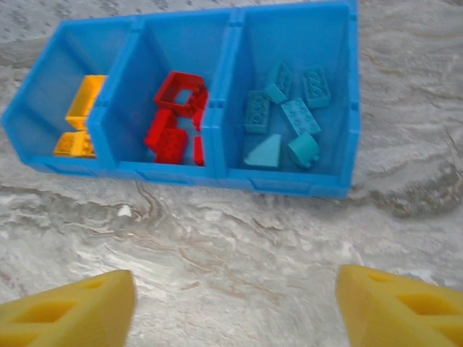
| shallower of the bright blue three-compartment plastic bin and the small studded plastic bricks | The bright blue three-compartment plastic bin. |
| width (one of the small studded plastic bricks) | 31 mm. |
